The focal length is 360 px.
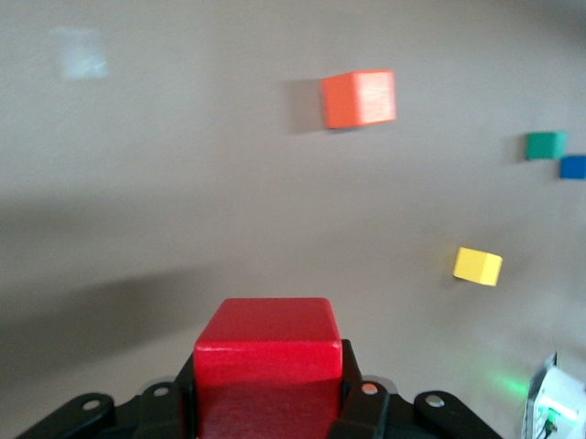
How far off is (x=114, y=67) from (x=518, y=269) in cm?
80.6

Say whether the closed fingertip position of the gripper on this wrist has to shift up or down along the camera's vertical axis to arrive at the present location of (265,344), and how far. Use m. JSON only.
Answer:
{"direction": "up", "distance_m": 0.023}

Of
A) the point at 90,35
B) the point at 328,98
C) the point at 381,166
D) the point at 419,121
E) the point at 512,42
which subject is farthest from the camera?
the point at 512,42

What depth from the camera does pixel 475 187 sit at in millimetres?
577

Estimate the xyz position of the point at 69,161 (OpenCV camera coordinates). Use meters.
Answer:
(-0.154, -0.042, 0.239)

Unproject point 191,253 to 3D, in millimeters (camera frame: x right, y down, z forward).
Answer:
(-89, 26, 302)

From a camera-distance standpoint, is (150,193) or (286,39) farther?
(286,39)

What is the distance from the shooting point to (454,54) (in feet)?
1.598

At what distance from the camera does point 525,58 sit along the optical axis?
0.614 meters

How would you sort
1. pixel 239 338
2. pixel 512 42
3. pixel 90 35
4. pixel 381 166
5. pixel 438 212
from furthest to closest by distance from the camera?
1. pixel 512 42
2. pixel 438 212
3. pixel 381 166
4. pixel 90 35
5. pixel 239 338

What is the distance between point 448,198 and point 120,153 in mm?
452

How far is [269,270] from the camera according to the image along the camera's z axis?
35.4cm

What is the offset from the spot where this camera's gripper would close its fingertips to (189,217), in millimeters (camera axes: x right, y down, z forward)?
(-79, -68, 132)

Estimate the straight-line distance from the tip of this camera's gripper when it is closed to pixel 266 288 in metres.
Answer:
0.192

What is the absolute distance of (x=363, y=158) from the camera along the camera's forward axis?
0.410 metres

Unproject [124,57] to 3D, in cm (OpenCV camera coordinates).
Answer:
(-12.1, -11.8, 24.9)

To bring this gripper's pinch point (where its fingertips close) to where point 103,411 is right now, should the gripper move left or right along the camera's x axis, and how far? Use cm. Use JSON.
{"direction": "left", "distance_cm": 4.6}

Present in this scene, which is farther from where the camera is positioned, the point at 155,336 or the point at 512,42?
the point at 512,42

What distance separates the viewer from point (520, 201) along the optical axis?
695 mm

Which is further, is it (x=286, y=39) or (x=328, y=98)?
(x=328, y=98)

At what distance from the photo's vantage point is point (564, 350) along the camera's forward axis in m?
1.058

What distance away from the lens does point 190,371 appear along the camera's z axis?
13.0 cm

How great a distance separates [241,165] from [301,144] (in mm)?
71

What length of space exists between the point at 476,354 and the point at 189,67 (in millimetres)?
704

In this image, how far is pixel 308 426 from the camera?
0.116 meters

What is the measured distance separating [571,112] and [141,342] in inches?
37.97

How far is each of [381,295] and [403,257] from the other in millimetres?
62
